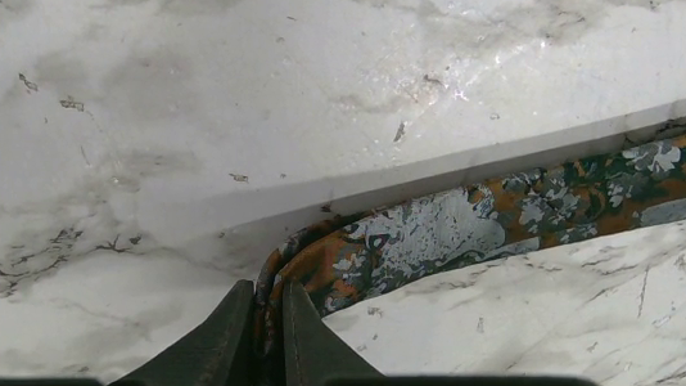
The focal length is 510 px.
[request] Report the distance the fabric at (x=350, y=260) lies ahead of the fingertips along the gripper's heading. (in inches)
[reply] 0.5 inches
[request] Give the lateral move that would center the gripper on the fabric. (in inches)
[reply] 1.0 inches to the right
